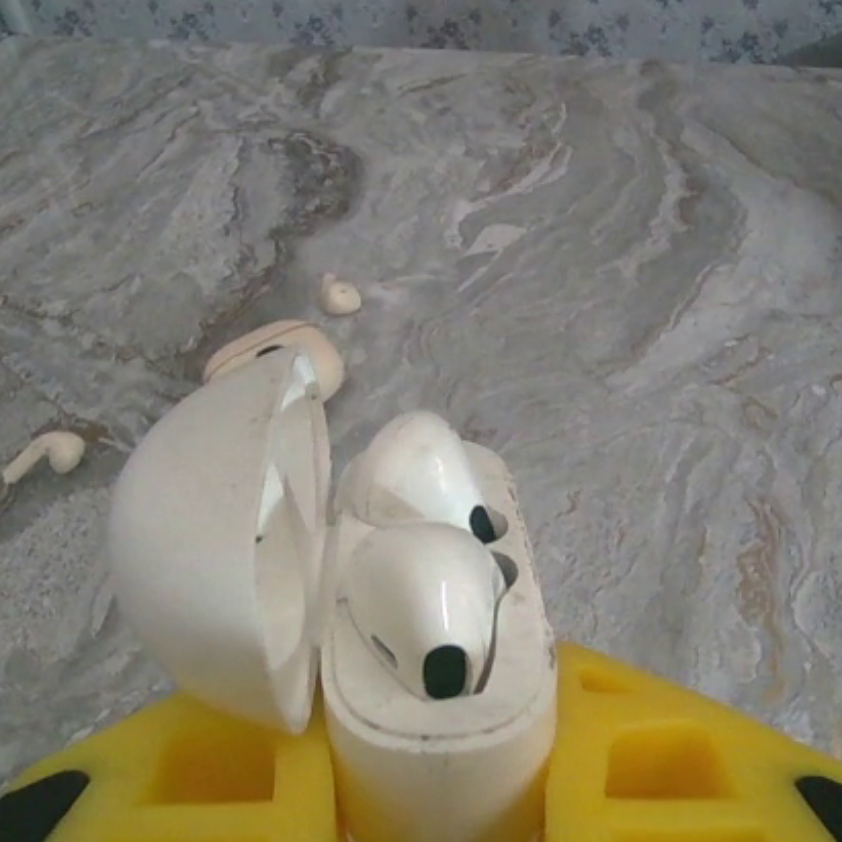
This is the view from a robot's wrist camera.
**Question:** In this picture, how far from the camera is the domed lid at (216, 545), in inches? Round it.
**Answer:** 2 in

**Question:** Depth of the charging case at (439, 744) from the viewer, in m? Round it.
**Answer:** 0.06 m

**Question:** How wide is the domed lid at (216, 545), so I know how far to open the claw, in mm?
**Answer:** 17 mm

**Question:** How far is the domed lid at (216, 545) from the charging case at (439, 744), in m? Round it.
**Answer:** 0.02 m

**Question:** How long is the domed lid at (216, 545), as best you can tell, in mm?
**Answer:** 27 mm

